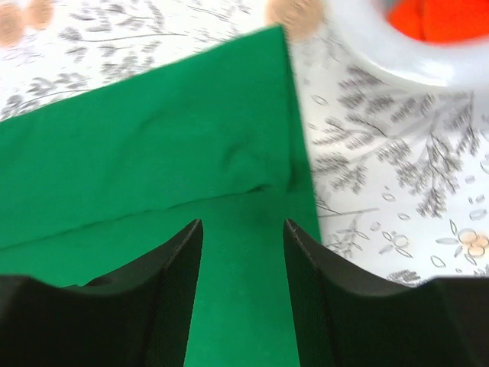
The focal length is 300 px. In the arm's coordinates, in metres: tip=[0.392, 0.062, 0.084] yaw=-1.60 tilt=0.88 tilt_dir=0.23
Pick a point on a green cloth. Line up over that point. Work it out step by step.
Green cloth: pixel (111, 167)
Going straight down, the gripper lands at: (270, 211)
Gap right in the picture: about -0.129 m
Gap up in the picture: about 0.030 m
Picture right, in the arm's axes = (cos(yaw), sin(yaw)) = (cos(-1.60), sin(-1.60)) = (-0.029, -1.000)
Picture up, in the arm's axes = (-sin(yaw), cos(yaw)) = (1.000, -0.029)
Move = gap right * picture right + gap up * picture up = -0.129 * (-0.029, -1.000) + 0.030 * (1.000, -0.029) = (0.034, 0.128) m
New position = tip + move = (0.392, 0.062) + (0.034, 0.128) = (0.426, 0.190) m
Distance to move = sqrt(0.034^2 + 0.128^2) = 0.132 m
Lined up before the move (within 0.02 m)? 0.132 >= 0.02, so no
